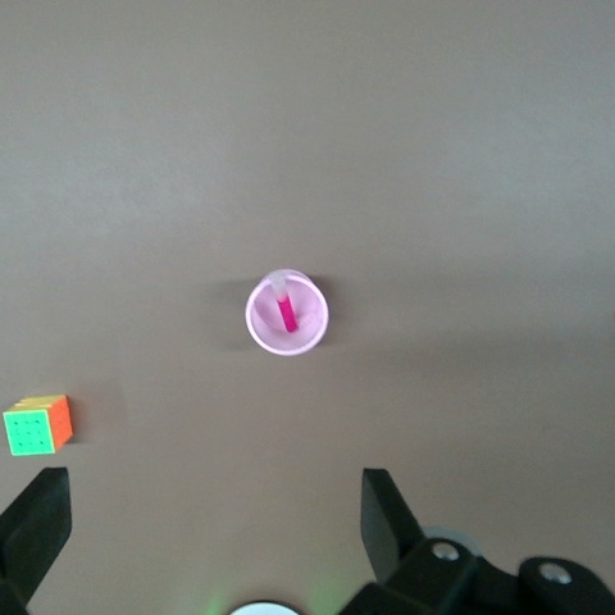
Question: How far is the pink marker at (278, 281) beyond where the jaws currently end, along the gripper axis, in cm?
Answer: 39.5 cm.

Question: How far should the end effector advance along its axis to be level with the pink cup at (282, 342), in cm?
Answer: 42.6 cm.

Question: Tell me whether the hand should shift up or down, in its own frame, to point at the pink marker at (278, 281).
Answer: Up.

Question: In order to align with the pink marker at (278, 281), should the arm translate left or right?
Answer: Right.

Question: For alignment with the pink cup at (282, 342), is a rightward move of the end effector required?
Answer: Yes.

